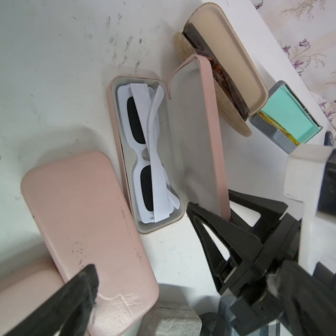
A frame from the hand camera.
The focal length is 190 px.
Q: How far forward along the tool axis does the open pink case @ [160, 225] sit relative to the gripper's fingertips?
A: 11.0 cm.
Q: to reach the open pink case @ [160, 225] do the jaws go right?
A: No.
